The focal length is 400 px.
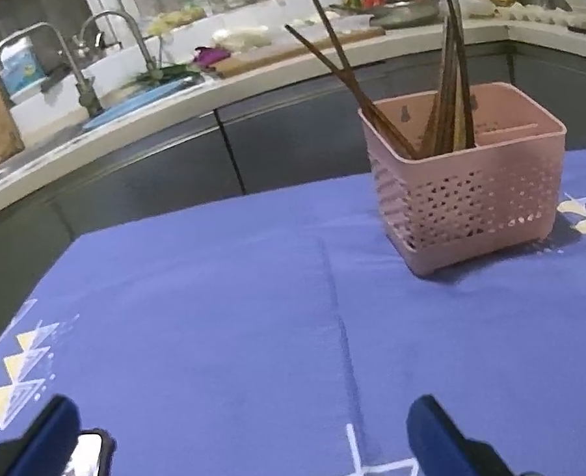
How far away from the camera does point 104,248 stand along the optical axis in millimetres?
514

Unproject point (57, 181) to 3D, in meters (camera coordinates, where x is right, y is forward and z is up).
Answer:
(-0.478, 0.723, 0.132)

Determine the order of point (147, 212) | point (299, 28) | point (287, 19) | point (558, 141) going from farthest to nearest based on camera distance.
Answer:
point (287, 19) > point (299, 28) > point (147, 212) > point (558, 141)

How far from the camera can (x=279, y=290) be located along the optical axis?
0.35m

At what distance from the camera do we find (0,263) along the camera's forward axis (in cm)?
74.5

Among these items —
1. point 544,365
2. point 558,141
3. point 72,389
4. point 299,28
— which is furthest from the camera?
point 299,28

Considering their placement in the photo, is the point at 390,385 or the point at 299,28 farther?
the point at 299,28

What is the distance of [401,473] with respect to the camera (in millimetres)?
195

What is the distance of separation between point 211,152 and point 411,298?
59.0 cm

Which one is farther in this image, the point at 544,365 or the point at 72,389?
the point at 72,389

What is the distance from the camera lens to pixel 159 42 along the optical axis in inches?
43.42

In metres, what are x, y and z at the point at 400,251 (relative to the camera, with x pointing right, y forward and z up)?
(0.094, 0.342, -0.010)

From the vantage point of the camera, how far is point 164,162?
0.77 metres

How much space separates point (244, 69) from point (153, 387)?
699 mm

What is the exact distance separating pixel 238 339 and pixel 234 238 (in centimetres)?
15.5

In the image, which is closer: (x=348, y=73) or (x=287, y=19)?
(x=348, y=73)

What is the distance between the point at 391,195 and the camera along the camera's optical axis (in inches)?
12.59

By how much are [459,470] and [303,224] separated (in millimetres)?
363

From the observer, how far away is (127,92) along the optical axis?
1075 mm

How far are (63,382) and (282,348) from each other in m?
0.21

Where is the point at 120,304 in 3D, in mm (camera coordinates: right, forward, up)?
(-180, 388, -66)

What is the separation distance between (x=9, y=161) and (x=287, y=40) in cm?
91.6

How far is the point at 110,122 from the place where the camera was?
757 mm
